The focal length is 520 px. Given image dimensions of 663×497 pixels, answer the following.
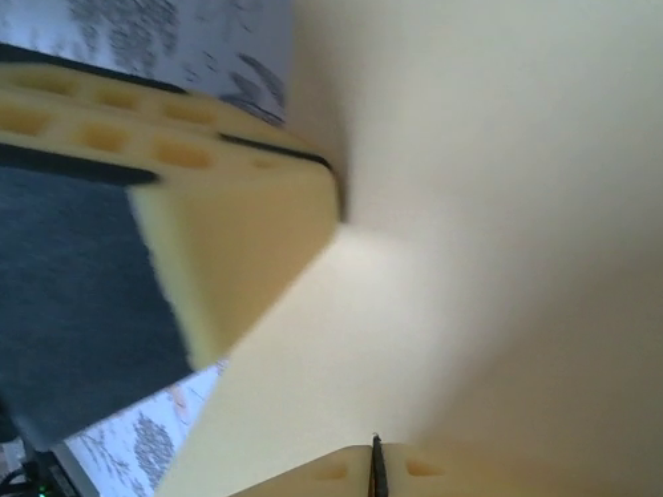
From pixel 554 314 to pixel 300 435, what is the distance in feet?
0.278

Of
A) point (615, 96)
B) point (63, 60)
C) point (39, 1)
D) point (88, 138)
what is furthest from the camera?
point (39, 1)

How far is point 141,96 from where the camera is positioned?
4.13 inches

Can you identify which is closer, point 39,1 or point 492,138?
point 492,138

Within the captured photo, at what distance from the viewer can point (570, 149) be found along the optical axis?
6.9 cm

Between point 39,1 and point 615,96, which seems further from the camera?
point 39,1

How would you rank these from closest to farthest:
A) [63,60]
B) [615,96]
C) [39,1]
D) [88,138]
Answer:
1. [615,96]
2. [88,138]
3. [63,60]
4. [39,1]

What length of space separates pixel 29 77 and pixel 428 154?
2.86 inches

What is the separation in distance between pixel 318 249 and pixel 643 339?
0.059 metres

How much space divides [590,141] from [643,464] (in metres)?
0.046

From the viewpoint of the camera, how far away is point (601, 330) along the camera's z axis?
0.231 ft

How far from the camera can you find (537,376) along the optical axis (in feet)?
0.262

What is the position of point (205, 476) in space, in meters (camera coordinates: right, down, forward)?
(-0.048, 0.086, 0.195)

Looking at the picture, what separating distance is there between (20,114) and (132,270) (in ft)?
0.102

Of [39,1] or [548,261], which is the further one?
[39,1]

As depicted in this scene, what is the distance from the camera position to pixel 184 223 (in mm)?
76

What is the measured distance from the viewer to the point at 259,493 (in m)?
0.071

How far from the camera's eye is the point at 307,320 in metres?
0.124

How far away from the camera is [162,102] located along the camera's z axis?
0.344ft

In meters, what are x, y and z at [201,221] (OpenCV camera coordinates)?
(-0.019, -0.004, 0.078)

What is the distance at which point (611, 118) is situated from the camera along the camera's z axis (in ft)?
0.211

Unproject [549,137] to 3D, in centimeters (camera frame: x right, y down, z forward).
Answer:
(3.0, -1.6, 7.1)

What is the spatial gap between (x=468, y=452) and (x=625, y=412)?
1.28 inches
